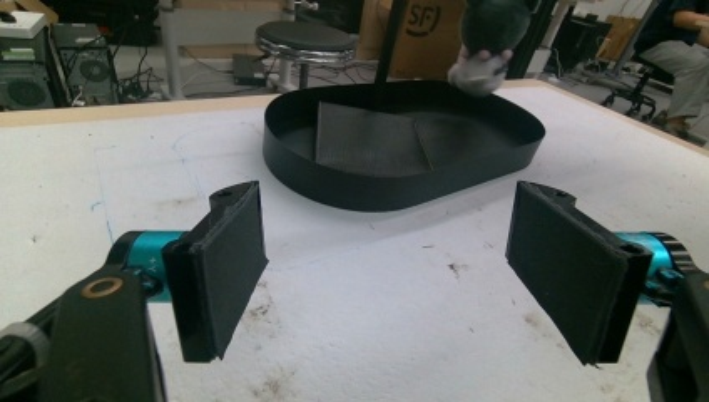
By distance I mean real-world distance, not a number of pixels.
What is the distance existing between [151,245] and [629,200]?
1.305ft

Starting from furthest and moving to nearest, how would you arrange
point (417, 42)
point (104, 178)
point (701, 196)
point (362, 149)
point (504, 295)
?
point (417, 42)
point (701, 196)
point (362, 149)
point (104, 178)
point (504, 295)

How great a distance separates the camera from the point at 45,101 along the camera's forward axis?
1.106 meters

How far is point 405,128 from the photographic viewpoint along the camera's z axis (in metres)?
0.342

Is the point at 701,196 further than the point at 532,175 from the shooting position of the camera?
Yes

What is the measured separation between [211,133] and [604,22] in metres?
3.767

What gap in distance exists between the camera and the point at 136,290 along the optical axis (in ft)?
0.205

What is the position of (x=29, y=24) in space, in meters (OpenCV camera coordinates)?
(-1.045, -0.567, 1.161)

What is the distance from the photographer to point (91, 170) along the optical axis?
0.795 ft

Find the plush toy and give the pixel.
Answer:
[484,39]

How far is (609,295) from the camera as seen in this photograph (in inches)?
2.79

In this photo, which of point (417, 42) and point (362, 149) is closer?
point (362, 149)

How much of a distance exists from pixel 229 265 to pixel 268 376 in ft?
0.308

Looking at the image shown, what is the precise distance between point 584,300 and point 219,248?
0.258 feet

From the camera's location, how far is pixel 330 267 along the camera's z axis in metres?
0.209

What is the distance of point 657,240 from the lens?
0.258ft

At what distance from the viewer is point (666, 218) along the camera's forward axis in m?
0.323

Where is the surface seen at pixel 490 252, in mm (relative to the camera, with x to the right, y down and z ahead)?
(91, 34, 243)
